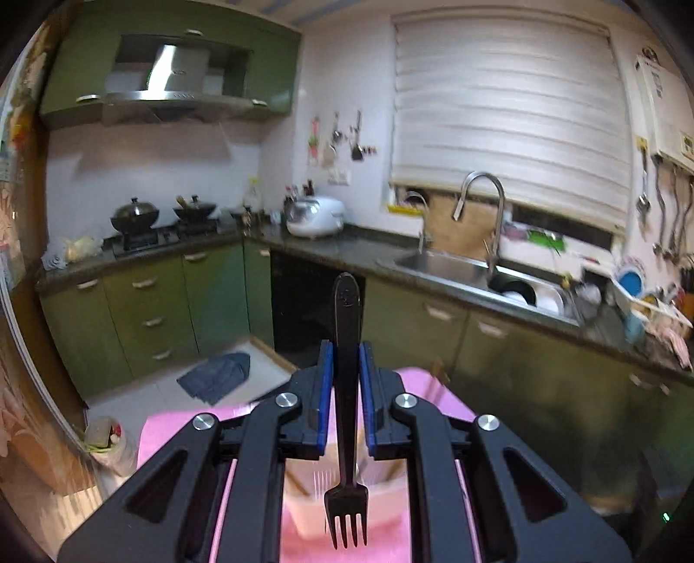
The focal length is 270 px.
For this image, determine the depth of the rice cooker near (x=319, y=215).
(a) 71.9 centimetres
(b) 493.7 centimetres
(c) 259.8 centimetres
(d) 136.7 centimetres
(d) 136.7 centimetres
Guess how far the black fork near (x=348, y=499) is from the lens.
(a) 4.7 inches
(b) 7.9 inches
(a) 4.7 inches
